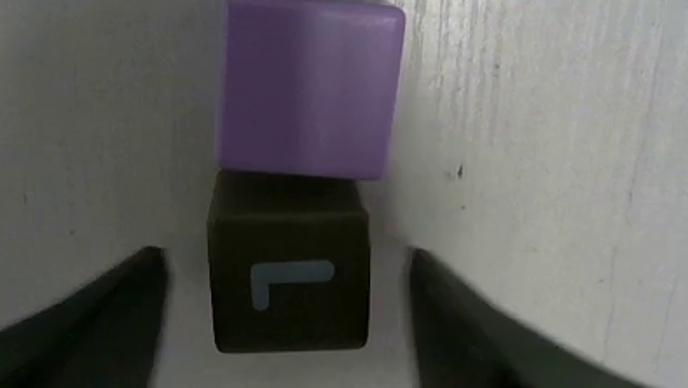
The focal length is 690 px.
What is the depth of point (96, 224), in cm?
15.0
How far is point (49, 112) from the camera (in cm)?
14.1
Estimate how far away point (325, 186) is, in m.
0.13
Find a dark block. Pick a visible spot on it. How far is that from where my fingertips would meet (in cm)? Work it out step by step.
Where the fingertips would meet: pixel (285, 265), depth ≈ 14.9 cm
Dark block: pixel (288, 235), depth ≈ 12.2 cm
Forward = object depth - fingertip depth = 12.2 - 14.9 = -2.7 cm
Right of the fingertips ≈ 0.2 cm
Down from the fingertips ≈ -0.8 cm
Straight-line distance = sqrt(forward^2 + right^2 + down^2) = sqrt((-2.7)^2 + 0.2^2 + (-0.8)^2) = 2.8 cm
